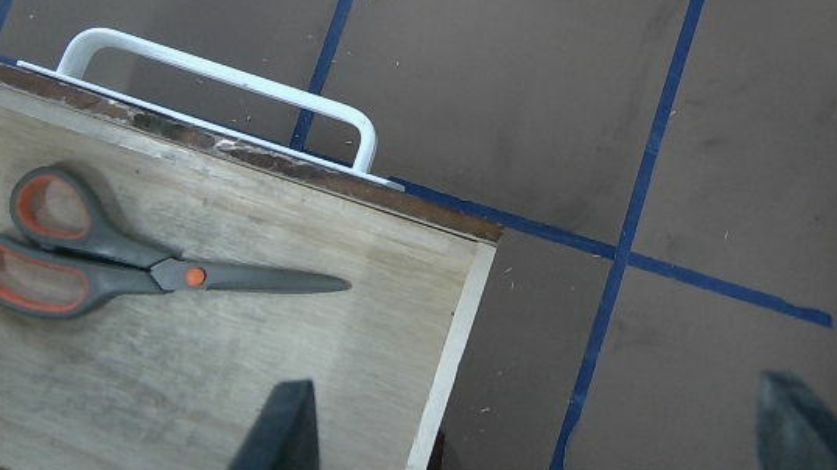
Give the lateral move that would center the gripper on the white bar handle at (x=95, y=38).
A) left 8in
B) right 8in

A

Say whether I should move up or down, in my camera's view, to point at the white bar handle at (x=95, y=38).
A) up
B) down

A

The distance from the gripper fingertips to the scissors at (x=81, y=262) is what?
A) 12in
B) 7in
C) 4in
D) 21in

A

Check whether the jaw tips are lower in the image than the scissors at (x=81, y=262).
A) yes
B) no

A

